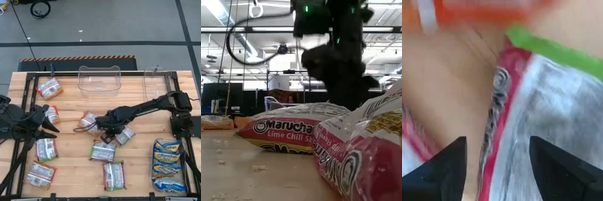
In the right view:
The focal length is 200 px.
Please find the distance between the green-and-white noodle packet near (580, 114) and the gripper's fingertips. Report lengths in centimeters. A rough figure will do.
5
